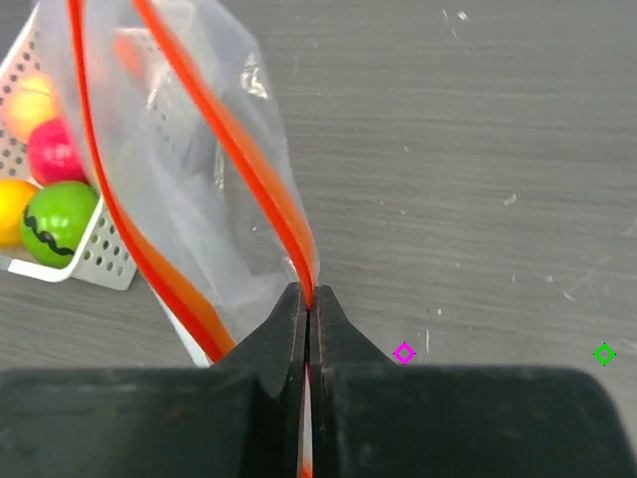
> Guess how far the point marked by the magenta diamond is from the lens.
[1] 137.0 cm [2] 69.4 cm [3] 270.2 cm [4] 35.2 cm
4
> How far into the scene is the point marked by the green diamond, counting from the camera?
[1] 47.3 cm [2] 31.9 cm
2
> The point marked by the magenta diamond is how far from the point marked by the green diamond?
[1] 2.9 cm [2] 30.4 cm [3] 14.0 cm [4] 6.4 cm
3
